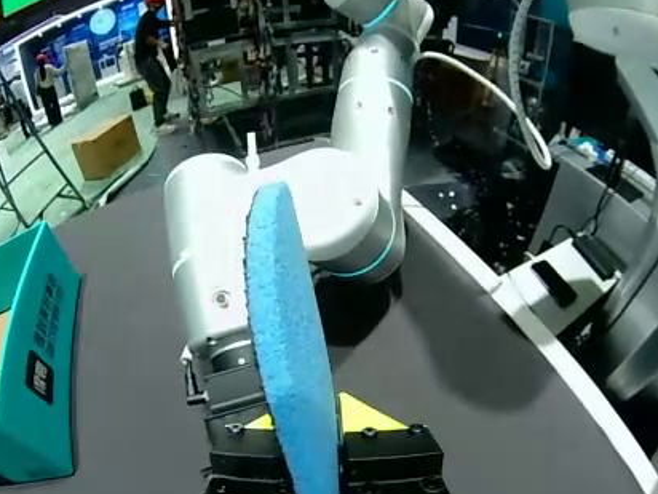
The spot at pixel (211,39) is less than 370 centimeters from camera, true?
Yes.
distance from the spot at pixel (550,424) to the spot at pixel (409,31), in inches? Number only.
21.8
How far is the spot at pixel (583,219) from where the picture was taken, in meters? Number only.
0.859
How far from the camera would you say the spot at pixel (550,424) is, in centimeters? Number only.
29.2
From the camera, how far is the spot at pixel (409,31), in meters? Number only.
0.412
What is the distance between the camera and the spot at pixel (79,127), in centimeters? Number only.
383.7
